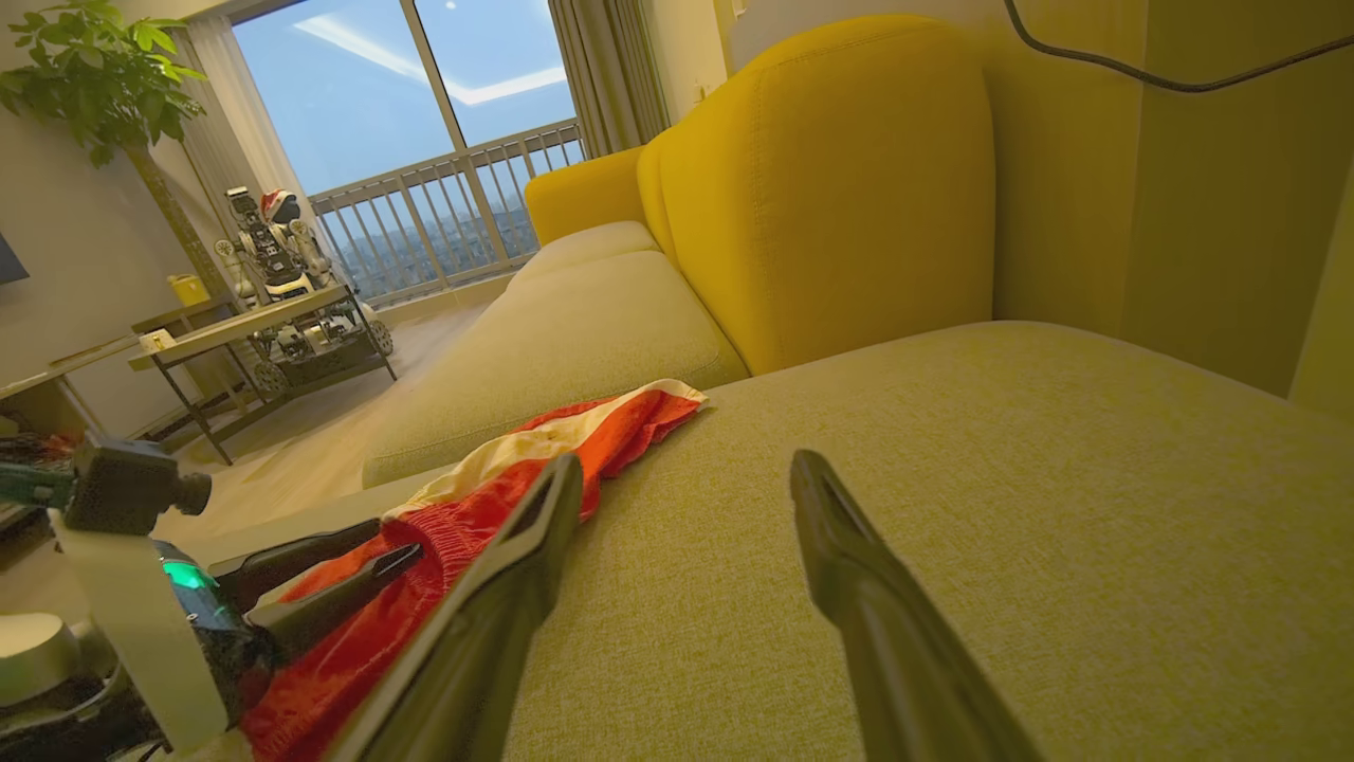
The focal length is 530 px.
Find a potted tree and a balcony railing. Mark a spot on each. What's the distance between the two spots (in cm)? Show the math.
Potted tree: at (110, 88), depth ≈ 185.8 cm
Balcony railing: at (425, 223), depth ≈ 313.9 cm
Difference in the image plane ≈ 68.2 cm
Depth difference = 313.9 − 185.8 = 128.1 cm
Straight-line distance = √(difference in the image plane² + depth difference²) = √(68.2² + 128.1²) = 145.1 cm
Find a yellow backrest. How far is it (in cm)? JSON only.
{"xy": [825, 167], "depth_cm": 52.1}
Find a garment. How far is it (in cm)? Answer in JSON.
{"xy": [449, 520], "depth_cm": 30.3}
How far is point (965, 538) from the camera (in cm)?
25.8
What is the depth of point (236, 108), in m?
2.59
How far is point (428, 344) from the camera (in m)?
2.53
